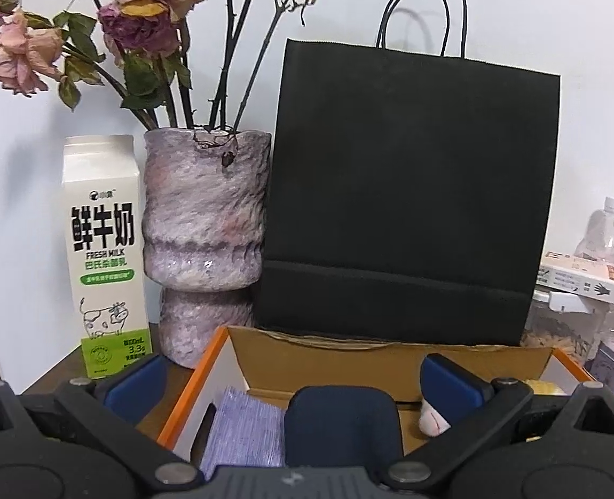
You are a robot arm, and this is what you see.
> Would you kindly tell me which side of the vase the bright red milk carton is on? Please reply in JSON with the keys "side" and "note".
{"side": "left", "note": "The milk carton is not bright red; it is mostly white with a green lower part."}
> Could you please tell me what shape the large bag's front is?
Roughly rectangular
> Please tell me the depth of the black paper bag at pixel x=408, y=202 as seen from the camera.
33.0 centimeters
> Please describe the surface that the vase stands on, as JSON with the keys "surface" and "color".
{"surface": "tabletop", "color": "dark brown"}
